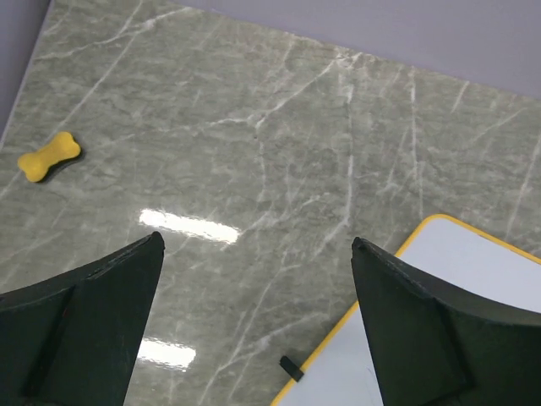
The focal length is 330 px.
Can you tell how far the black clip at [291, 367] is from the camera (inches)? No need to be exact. 16
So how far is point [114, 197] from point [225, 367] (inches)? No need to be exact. 10
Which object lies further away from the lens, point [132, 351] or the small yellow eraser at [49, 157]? small yellow eraser at [49, 157]
